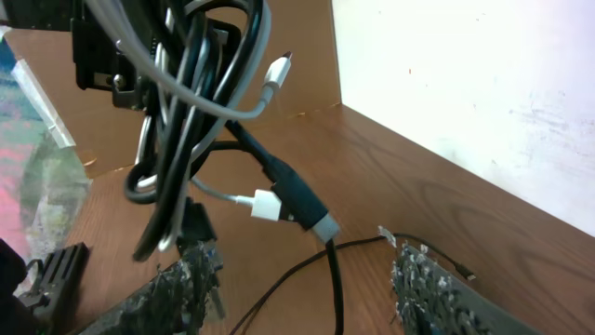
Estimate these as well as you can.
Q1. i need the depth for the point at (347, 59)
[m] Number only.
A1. 0.916

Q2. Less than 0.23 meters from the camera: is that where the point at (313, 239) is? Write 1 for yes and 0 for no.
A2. 0

